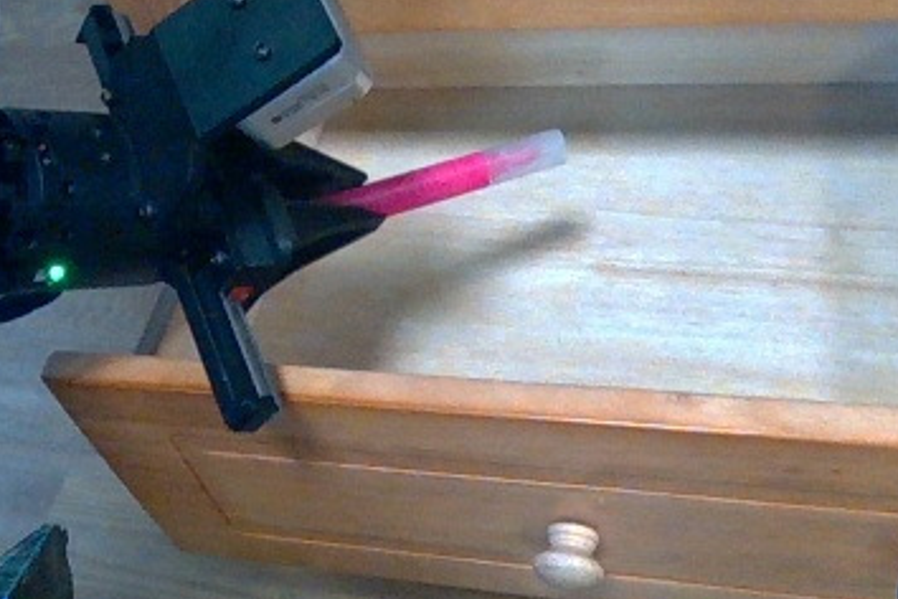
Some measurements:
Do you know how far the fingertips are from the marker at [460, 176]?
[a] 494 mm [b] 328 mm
b
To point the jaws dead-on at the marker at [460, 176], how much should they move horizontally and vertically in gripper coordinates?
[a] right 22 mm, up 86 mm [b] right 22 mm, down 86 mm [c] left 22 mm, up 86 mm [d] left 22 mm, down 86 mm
b
